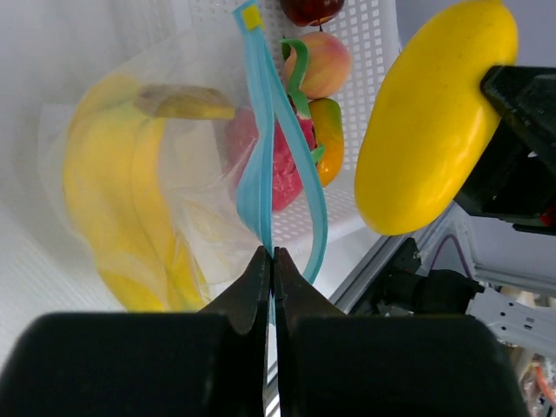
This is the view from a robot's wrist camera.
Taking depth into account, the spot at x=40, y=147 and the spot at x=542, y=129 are 33.4 cm apart.
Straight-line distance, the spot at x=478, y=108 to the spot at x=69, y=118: 29.3 cm.
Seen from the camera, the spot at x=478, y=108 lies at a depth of 13.7 cm.
